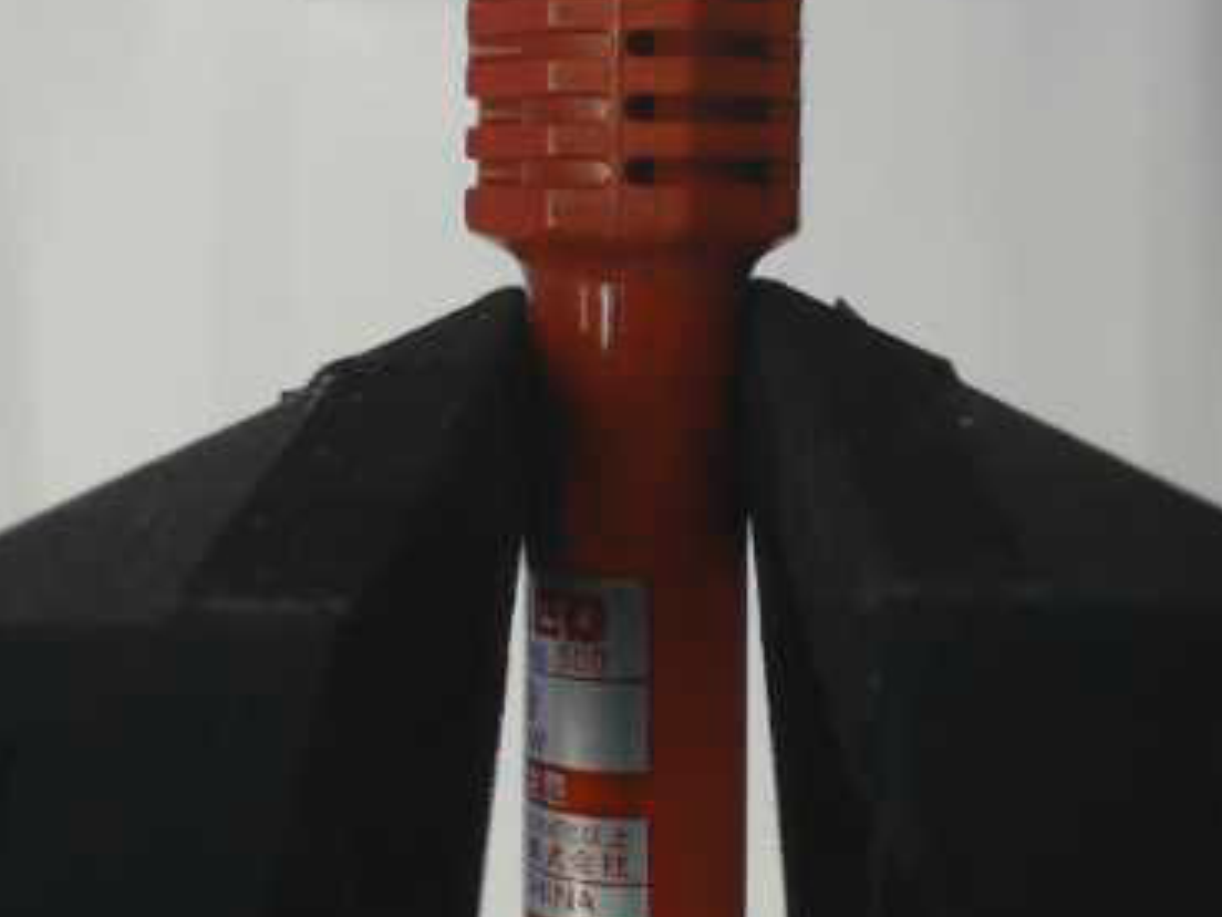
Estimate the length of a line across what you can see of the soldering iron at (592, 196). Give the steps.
Physical size ≈ 2.3 cm
Opposite edges: (466, 196), (795, 196)
Size in pixels = 795 - 466 = 329 px
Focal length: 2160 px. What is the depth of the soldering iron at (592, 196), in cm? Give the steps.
Distance = focal length * physical size / size in pixels = 2160 * 2.3 / 329 = 15.1 cm
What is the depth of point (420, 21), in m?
0.306
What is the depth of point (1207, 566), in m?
0.089
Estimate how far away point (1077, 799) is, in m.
0.075
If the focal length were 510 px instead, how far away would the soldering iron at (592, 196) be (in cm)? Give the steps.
Distance = focal length * physical size / size in pixels = 510 * 2.3 / 329 = 3.6 cm
